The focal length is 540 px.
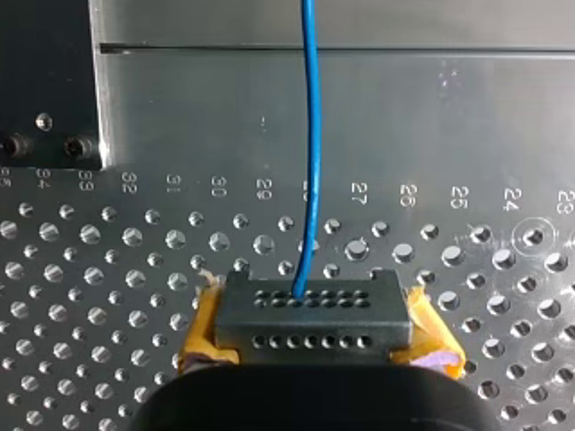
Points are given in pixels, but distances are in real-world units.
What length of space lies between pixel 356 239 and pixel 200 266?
2.80 inches

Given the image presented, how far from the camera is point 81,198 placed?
244 mm

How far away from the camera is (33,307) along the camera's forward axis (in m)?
0.263

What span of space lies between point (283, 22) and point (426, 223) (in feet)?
0.322

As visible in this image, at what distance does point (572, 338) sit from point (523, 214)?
58 millimetres

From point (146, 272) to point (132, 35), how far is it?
0.102 meters

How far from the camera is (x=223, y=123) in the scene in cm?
22.5

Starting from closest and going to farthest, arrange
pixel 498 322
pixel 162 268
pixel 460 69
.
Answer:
pixel 460 69 → pixel 498 322 → pixel 162 268

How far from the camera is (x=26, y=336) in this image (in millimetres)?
267

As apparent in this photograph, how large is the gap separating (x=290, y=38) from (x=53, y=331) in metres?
0.177

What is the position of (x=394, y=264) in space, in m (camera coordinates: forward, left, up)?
(0.227, -0.045, -0.021)

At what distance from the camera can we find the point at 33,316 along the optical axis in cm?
26.4

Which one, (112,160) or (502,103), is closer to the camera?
(502,103)

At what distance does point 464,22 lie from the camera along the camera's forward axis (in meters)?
0.200

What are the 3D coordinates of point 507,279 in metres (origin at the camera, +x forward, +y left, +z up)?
(0.221, -0.091, -0.026)

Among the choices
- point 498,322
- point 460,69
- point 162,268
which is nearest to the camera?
point 460,69

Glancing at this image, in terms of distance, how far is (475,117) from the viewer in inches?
8.18

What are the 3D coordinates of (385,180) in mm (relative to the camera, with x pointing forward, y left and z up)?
(220, -40, 14)

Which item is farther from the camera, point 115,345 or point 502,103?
point 115,345

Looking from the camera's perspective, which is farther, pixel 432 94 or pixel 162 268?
pixel 162 268

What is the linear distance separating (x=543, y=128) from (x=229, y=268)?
140 mm

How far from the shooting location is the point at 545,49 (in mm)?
198

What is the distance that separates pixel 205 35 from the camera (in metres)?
0.218
